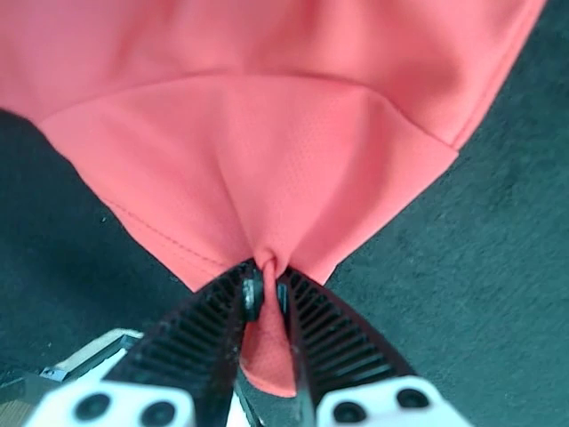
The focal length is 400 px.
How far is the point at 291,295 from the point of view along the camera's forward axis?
11.7cm

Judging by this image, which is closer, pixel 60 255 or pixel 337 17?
pixel 337 17

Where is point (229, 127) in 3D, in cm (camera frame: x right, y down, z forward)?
(-2.3, -3.1, 14.3)

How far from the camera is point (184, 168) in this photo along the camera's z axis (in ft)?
0.50

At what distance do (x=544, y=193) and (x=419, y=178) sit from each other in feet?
0.19

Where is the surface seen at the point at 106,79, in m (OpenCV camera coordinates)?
(-0.066, -0.048, 0.143)

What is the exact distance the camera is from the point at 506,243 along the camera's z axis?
0.580 ft

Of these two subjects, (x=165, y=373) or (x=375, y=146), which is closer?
(x=165, y=373)

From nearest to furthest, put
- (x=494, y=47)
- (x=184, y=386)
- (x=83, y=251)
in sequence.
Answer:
(x=184, y=386) < (x=494, y=47) < (x=83, y=251)

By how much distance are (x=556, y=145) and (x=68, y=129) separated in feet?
0.61

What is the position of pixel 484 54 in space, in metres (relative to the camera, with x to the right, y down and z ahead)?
(0.061, -0.051, 0.128)

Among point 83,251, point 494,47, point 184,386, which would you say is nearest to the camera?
point 184,386

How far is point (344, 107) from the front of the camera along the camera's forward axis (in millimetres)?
139

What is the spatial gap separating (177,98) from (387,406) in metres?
0.12

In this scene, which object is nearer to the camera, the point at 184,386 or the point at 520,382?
the point at 184,386

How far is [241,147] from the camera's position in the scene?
5.67 inches

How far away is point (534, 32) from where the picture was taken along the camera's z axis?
13.5 cm

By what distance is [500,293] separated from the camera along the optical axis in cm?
19.1

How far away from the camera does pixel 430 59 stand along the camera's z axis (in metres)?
0.13

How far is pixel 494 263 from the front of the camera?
18.3 cm

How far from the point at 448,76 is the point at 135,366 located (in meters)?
0.12

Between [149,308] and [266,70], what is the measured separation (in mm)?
139

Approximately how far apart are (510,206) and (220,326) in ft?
0.43
